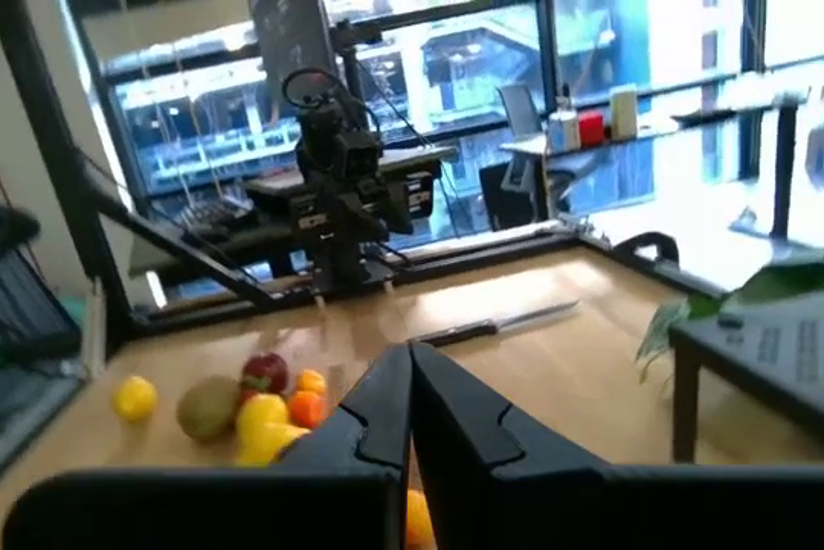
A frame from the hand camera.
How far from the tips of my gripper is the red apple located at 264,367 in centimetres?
40.9
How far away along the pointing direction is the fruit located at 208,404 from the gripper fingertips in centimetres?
28.4
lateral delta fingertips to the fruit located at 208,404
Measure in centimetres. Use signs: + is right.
-15.8
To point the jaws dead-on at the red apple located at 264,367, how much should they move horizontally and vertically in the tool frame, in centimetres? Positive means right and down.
-11.6, 20.4
